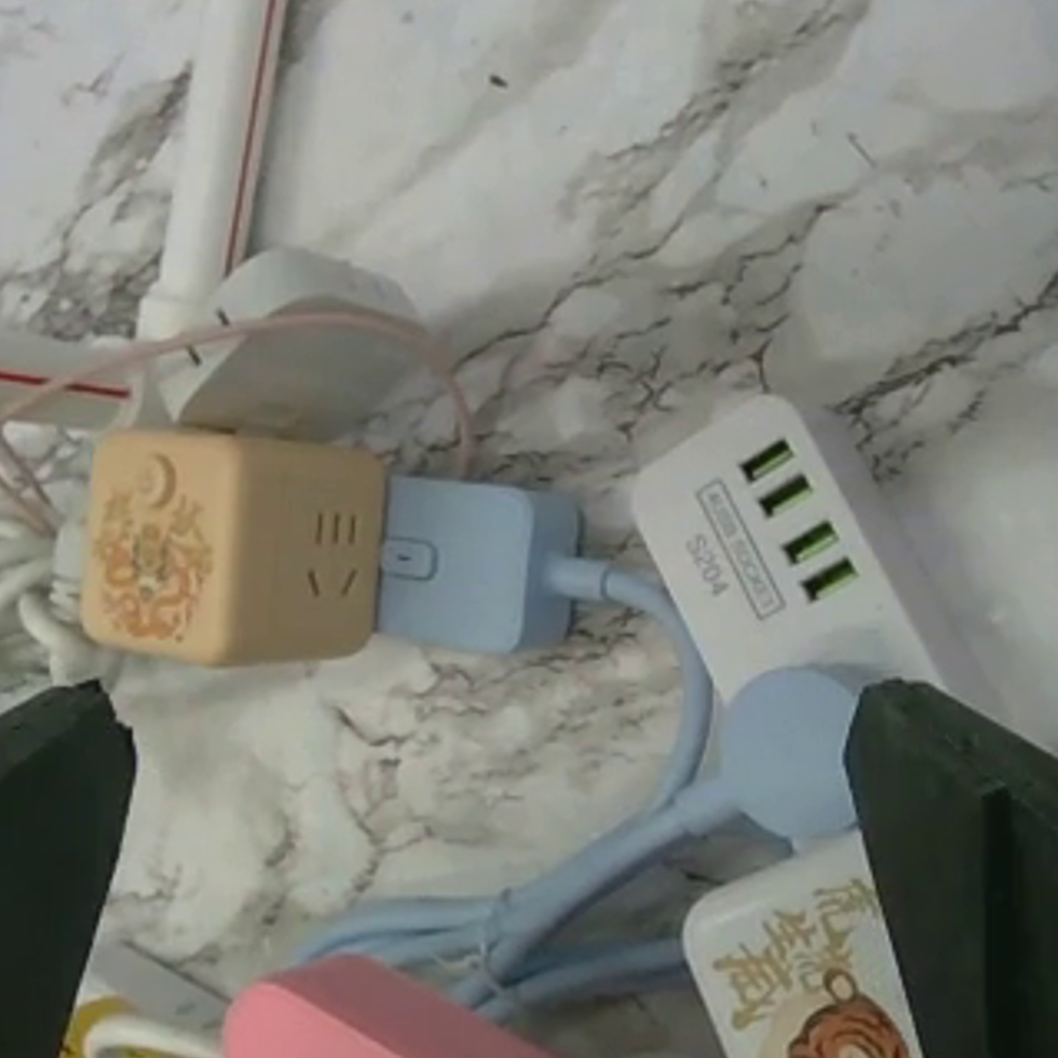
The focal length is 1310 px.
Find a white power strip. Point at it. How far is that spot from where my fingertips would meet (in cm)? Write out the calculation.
Where the fingertips would meet: pixel (486, 713), depth ≈ 14.9 cm
White power strip: pixel (784, 558), depth ≈ 29.7 cm
Ahead = object depth - fingertip depth = 29.7 - 14.9 = 14.8 cm
Right of the fingertips ≈ 6.2 cm
Down from the fingertips ≈ -1.6 cm
Straight-line distance = √(ahead² + right² + down²) = √(14.8² + 6.2² + (-1.6)²) = 16.1 cm
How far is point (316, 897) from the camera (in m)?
0.406
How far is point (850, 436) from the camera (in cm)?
32.1
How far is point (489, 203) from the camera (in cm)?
38.1
